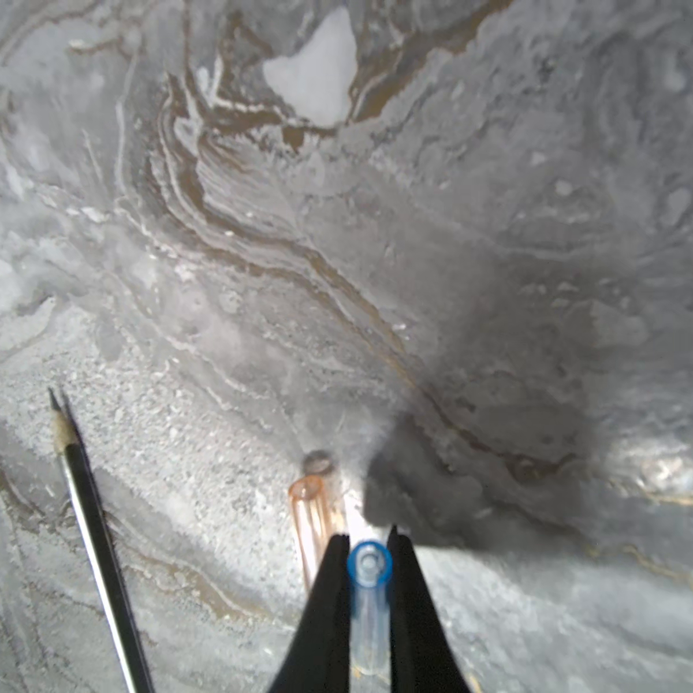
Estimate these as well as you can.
Tell me how far into the scene the black pencil at (x=98, y=539) sits, measured from the camera. roughly 14.0 cm
You're trying to reach the black pencil at (x=98, y=539). Move left or right? left
